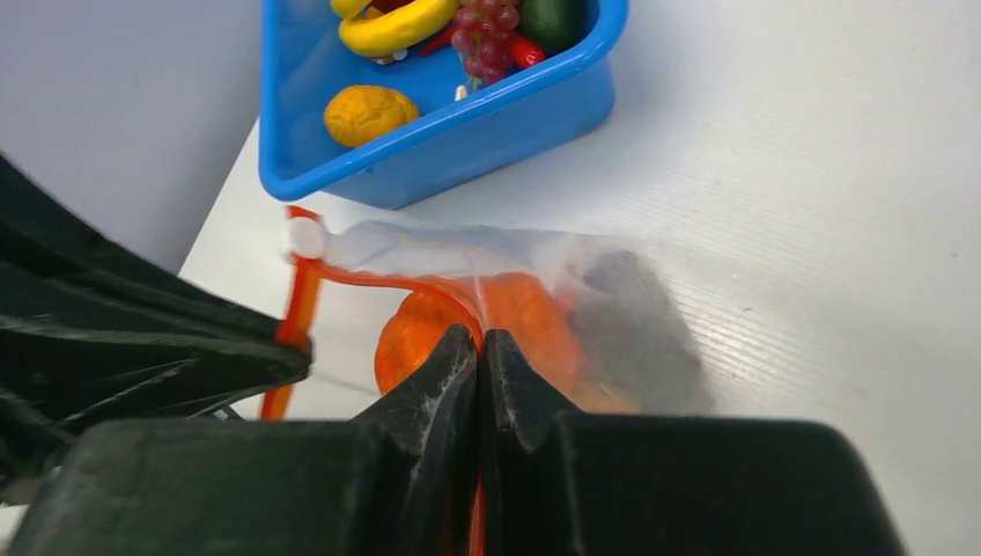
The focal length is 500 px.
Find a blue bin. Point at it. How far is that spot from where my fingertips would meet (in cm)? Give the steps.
Where the fingertips would meet: at (478, 337), depth ≈ 14.9 cm
Blue bin: at (471, 136), depth ≈ 37.4 cm
Forward = object depth − fingertip depth = 37.4 − 14.9 = 22.5 cm
Right of the fingertips ≈ -0.9 cm
Down from the fingertips ≈ -12.3 cm
Total distance = √(forward² + right² + down²) = √(22.5² + (-0.9)² + (-12.3)²) = 25.7 cm
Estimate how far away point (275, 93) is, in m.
0.440
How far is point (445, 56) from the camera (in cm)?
51.6
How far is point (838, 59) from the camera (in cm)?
35.2
